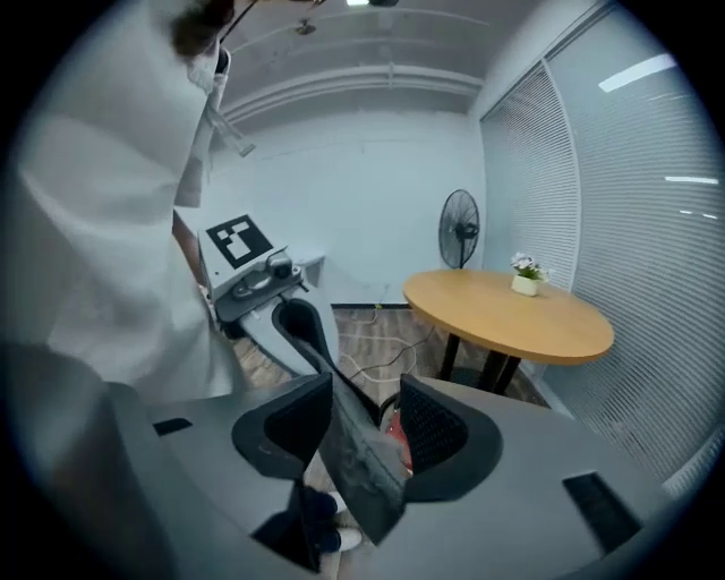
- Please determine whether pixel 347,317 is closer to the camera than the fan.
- Nope
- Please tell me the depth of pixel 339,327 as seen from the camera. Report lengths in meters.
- 1.86 metres
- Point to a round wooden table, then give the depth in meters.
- 510,313, 0.47 metres
